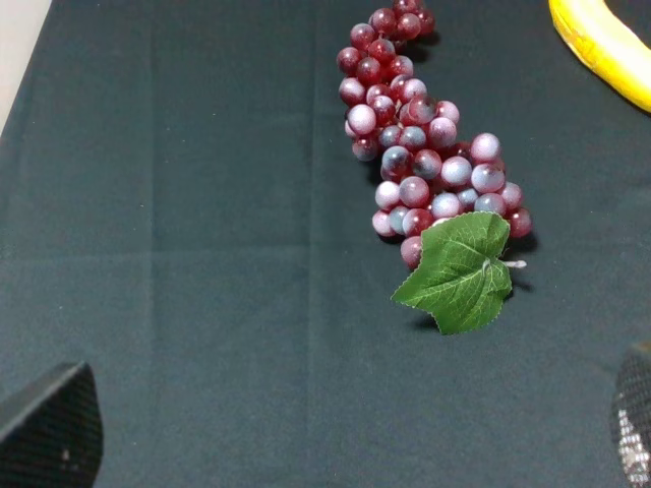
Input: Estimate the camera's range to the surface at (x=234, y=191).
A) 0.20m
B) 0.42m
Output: B
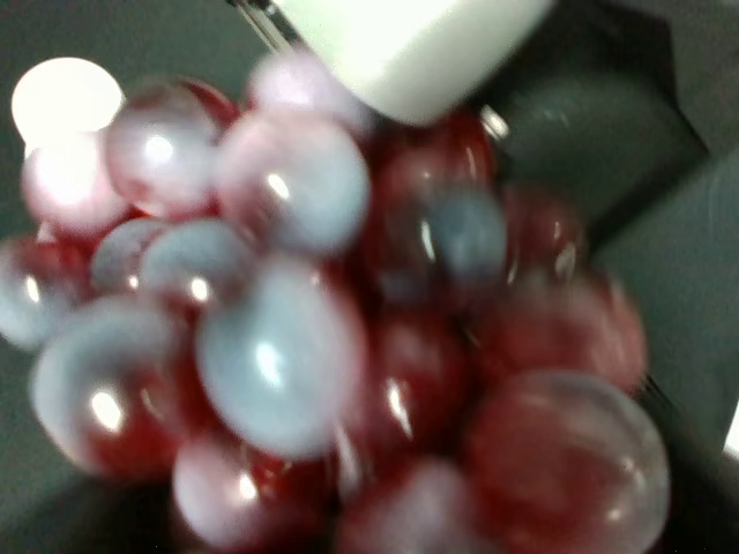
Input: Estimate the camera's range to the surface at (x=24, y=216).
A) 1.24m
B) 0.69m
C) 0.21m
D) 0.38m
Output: D
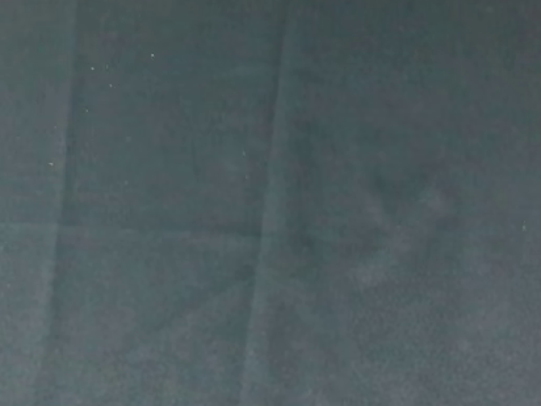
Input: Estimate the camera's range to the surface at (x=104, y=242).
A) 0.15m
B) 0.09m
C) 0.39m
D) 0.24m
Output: C
